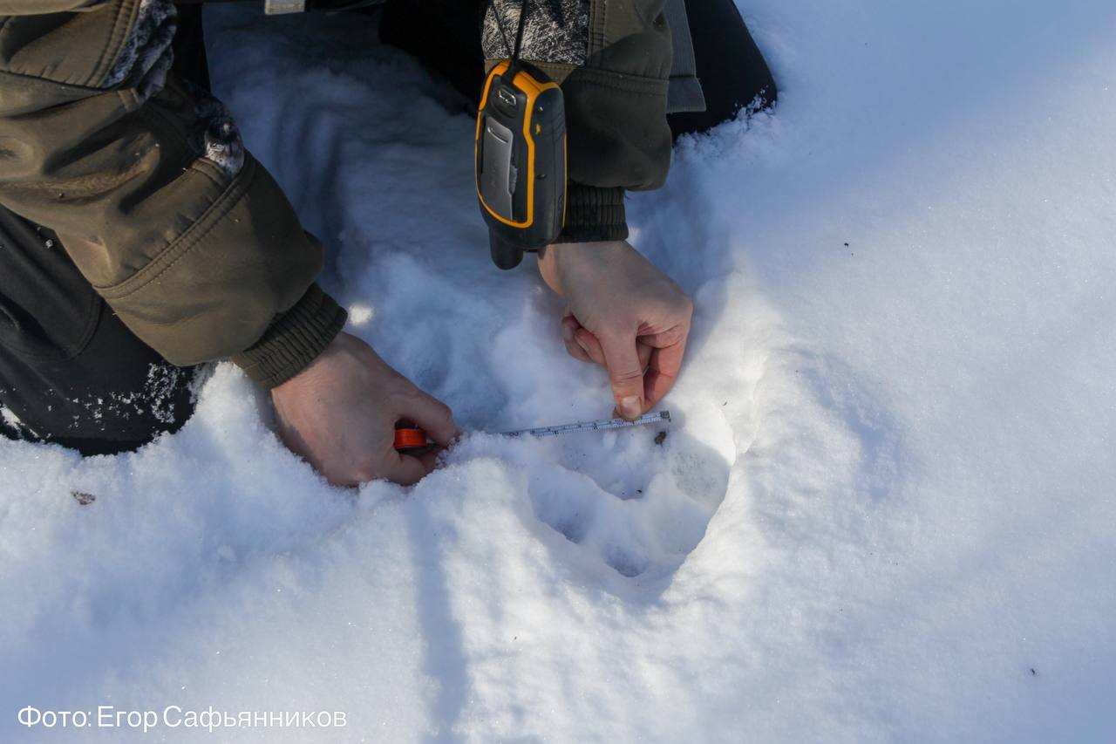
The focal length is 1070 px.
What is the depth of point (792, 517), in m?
0.732
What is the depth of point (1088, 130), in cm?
87.6
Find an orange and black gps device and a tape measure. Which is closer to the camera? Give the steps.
Orange and black gps device: pixel (520, 161), depth ≈ 70.8 cm
Tape measure: pixel (419, 440), depth ≈ 79.8 cm
Depths: 70.8 < 79.8
Closer: orange and black gps device
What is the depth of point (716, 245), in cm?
85.8
